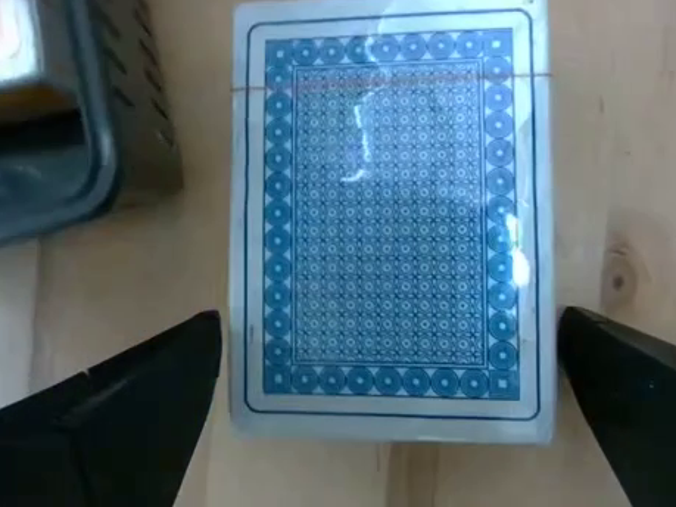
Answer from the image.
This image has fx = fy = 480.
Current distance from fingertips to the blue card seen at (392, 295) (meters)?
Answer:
0.023
